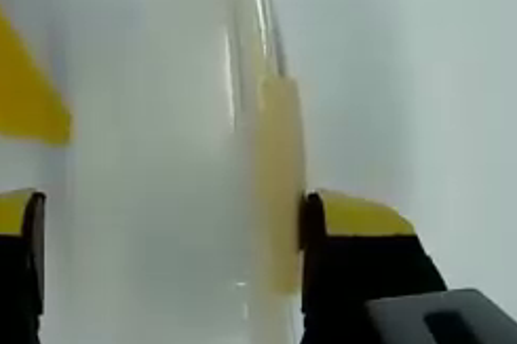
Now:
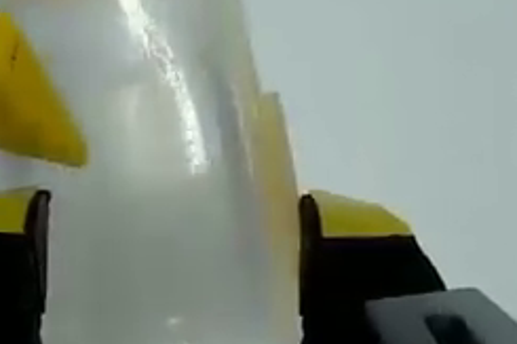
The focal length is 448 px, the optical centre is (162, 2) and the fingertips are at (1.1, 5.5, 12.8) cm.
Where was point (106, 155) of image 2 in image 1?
[113, 127]
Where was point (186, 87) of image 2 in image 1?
[197, 58]
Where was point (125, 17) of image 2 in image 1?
out of view
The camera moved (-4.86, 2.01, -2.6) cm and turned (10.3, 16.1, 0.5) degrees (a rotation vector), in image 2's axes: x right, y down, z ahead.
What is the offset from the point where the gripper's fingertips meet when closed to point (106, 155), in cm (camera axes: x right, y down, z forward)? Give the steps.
Match in image 1: (113, 127)
Lens distortion: small
With the camera's turn undone = (113, 127) rotated by (-10.3, -16.1, -0.5) degrees = (-30, 235)
Shift in x = -30 - 106 = -136 px
Pixels from centre = -30 - 162 = -192 px
Depth = (focal length * move right - pixels from centre * move ahead) / shift = (448 * (-4.86) - (-192) * (-2.6)) / (-136) = (-2177.28 - 499.2) / (-136) = -2676.48 / (-136) = 19.7 cm
Right of the camera ~ -2.6 cm
Down from the camera ~ 7.0 cm
Offset = (right, down, depth) - fingertips = (-2.6, 7.0, 19.7) - (1.1, 5.5, 12.8) = (-3.7, 1.5, 6.9) cm
Between the fingers? no
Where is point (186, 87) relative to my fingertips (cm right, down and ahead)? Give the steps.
Match in image 1: (197, 58)
Lens distortion: small
With the camera's turn undone = (197, 58) rotated by (-10.3, -16.1, -0.5) degrees = (69, 145)
Shift in x = 69 - 186 = -117 px
Pixels from centre = 69 - 162 = -93 px
Depth = (focal length * move right - pixels from centre * move ahead) / shift = (448 * (-4.86) - (-93) * (-2.6)) / (-117) = (-2177.28 - 241.8) / (-117) = -2419.08 / (-117) = 20.7 cm
Right of the camera = (x - centre x) * depth / focal length = (186 - 162) * 20.7 / 448 = 1.1 cm
Down from the camera = (y - centre y) * depth / focal length = (87 - 2) * 20.7 / 448 = 3.9 cm
Offset = (right, down, depth) - fingertips = (1.1, 3.9, 20.7) - (1.1, 5.5, 12.8) = (0.0, -1.6, 7.9) cm
Between the fingers? no
